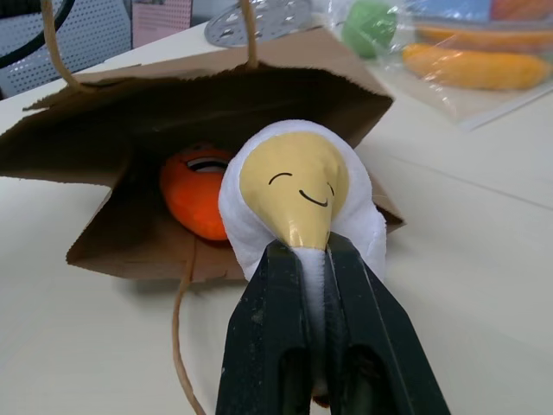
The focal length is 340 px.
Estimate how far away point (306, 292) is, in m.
0.075
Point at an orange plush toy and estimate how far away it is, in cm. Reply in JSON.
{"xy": [199, 190], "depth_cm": 20.1}
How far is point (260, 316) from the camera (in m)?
0.064
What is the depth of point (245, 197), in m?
0.101
